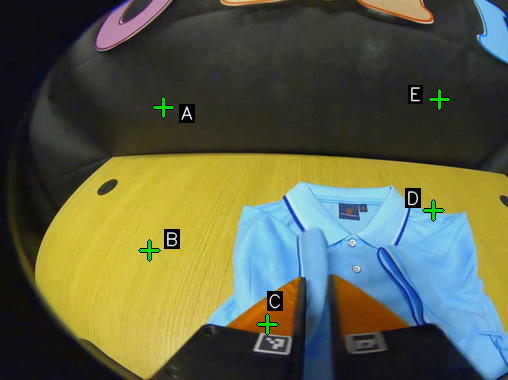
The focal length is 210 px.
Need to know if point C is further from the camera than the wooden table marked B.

Nope.

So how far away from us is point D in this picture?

The camera is 20.7 centimeters from point D.

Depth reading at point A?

Close to 34.7 centimeters.

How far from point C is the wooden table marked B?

It's about 19.5 centimeters.

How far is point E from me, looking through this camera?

Maybe 21.8 centimeters.

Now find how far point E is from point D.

About 22.9 centimeters, straight-line.

